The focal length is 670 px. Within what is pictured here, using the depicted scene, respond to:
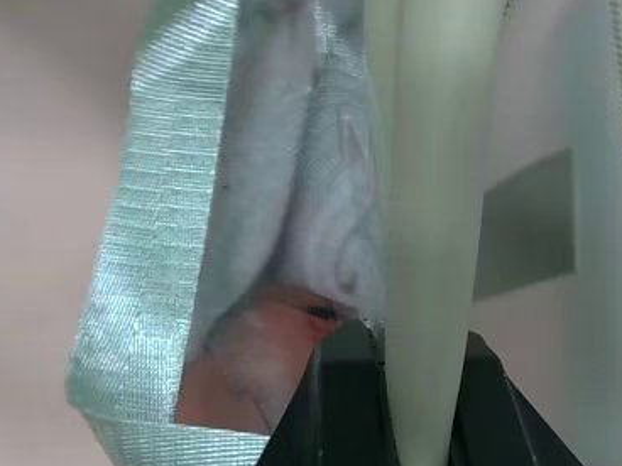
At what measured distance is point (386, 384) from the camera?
7.0cm

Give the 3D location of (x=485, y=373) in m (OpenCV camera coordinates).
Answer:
(0.019, 0.015, 0.071)

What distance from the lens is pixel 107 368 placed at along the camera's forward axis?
0.372 ft

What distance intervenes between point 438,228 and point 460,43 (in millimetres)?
18

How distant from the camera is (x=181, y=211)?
124 millimetres

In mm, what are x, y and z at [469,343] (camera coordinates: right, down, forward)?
(18, 13, 75)

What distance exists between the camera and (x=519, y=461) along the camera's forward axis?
0.063 m

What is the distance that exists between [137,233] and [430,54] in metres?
0.073

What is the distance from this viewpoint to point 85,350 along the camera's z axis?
4.54 inches

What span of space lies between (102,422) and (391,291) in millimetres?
65

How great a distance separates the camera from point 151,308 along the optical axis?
0.385 feet

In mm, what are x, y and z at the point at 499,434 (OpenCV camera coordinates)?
(19, 20, 65)

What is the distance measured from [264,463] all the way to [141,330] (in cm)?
5.6

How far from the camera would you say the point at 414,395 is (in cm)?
6.8

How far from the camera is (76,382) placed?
11.3cm

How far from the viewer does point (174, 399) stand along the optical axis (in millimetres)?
109

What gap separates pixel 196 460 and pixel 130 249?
0.041 metres
